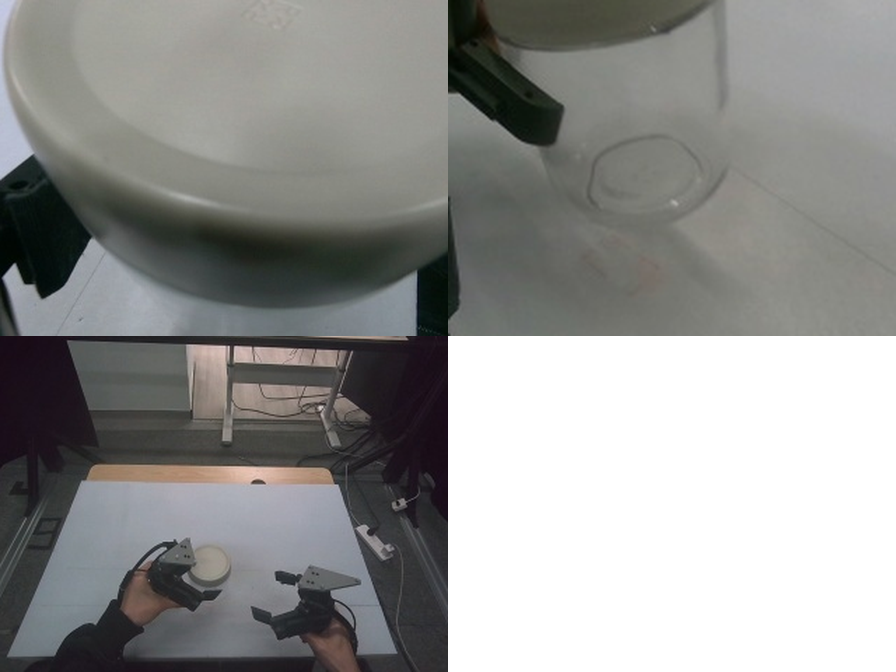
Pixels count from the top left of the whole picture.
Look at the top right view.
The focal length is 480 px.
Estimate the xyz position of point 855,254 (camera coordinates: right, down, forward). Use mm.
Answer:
(98, 46, 258)

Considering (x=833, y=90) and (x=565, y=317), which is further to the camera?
(x=833, y=90)

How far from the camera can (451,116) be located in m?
0.432

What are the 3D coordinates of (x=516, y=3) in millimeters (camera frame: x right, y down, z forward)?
(-45, -48, 136)

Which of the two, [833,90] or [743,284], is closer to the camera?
[743,284]

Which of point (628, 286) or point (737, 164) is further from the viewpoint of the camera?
point (737, 164)

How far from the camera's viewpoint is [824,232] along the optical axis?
27.3 cm

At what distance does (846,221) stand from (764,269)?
2.28 inches

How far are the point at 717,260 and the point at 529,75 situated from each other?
157mm

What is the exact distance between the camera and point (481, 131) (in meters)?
0.406

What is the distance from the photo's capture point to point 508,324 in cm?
25.8

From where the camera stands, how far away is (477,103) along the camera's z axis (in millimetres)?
157

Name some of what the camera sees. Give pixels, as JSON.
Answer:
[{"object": "clear glass jar", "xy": [643, 121]}]

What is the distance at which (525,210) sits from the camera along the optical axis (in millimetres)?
325

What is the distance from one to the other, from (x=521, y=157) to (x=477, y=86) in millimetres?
222

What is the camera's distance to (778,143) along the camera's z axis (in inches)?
13.28

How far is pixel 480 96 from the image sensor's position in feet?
0.506

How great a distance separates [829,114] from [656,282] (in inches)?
7.24
